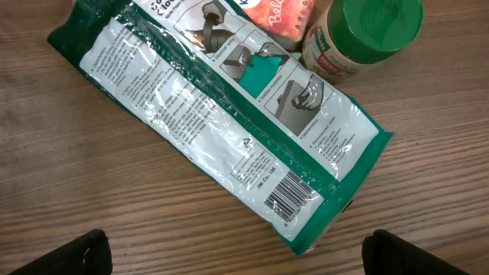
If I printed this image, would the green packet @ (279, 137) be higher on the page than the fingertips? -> Yes.
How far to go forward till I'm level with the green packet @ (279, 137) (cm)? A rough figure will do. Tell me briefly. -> Roughly 13 centimetres.
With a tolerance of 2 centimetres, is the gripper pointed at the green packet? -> No
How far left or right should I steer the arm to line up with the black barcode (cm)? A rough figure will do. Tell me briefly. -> Looks like 4 centimetres right.
